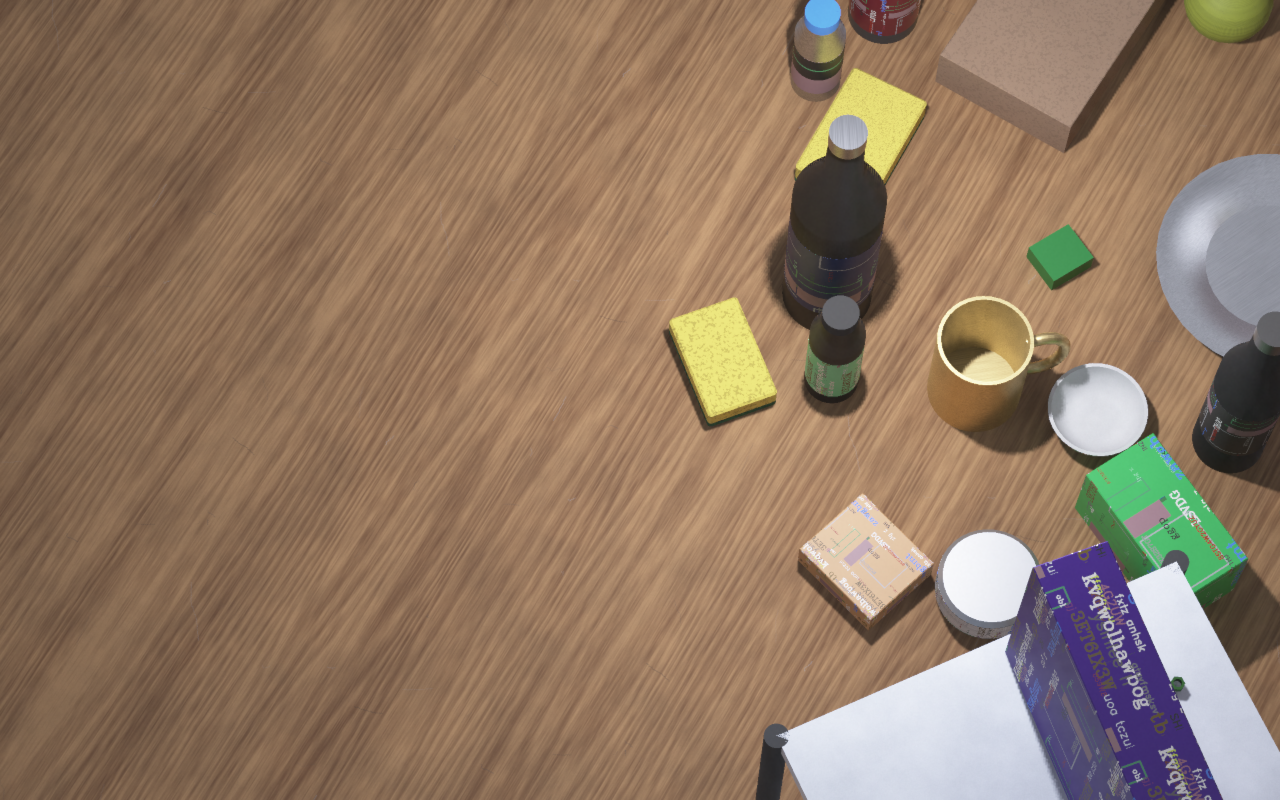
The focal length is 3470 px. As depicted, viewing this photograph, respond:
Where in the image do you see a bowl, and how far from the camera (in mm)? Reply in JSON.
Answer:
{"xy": [1097, 409], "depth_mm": 2892}

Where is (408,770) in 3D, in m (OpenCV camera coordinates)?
(-0.185, 0.297, 2.775)

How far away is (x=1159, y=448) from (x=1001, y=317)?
169mm

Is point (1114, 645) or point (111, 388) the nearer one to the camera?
point (1114, 645)

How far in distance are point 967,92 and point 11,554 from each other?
2.961 ft

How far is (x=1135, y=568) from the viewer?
9.208 feet

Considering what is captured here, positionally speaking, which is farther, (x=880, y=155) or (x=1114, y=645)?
(x=880, y=155)

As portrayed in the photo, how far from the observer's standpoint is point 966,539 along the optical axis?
9.234 ft

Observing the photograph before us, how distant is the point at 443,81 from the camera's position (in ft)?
9.876

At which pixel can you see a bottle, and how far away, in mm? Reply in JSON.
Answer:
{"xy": [834, 226], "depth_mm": 2740}

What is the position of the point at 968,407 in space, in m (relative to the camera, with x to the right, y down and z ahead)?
(0.269, 0.006, 2.842)

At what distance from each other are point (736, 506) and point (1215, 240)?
47.6 centimetres

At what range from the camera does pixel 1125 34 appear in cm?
297.4

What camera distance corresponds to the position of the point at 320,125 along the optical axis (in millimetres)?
2993

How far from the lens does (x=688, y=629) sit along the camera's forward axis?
282.1 cm

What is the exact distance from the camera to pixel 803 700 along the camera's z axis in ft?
9.182

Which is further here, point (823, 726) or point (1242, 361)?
point (1242, 361)

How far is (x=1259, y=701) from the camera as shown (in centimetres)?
280.0

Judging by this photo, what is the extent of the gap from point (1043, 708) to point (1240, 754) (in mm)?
154
